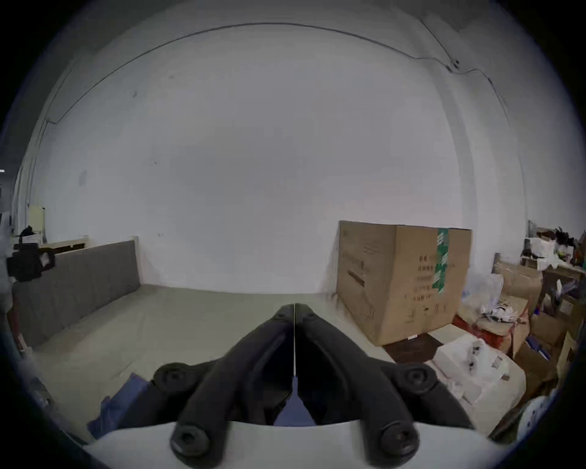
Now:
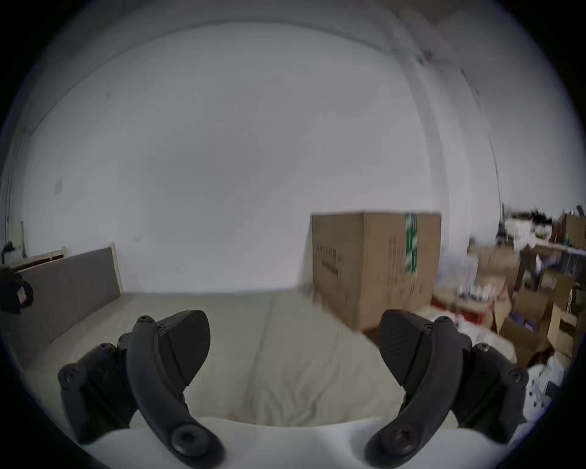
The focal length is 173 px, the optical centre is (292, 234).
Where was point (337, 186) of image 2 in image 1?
[367, 193]
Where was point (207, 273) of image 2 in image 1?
[230, 273]
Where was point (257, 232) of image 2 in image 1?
[283, 236]
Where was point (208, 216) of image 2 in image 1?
[235, 216]
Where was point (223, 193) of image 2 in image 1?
[251, 194]
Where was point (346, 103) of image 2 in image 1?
[378, 107]
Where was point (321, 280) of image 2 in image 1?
[345, 289]
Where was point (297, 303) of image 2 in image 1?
[318, 310]
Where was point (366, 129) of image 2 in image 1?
[398, 135]
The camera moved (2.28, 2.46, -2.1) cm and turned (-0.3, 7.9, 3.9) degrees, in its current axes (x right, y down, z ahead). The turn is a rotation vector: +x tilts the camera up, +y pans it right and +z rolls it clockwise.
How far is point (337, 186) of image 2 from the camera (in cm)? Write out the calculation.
In image 1: (367, 193)
Lens distortion: small
Corrected for the turn = (367, 193) rotated by (0.3, -7.9, -3.9) degrees = (337, 190)
Shift in y = 190 - 186 = 4 px, too small to triangulate
Depth ≈ 121.5 cm
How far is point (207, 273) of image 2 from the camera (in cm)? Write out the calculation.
In image 1: (230, 273)
Lens distortion: too large to triangulate
Depth ≈ 105.3 cm
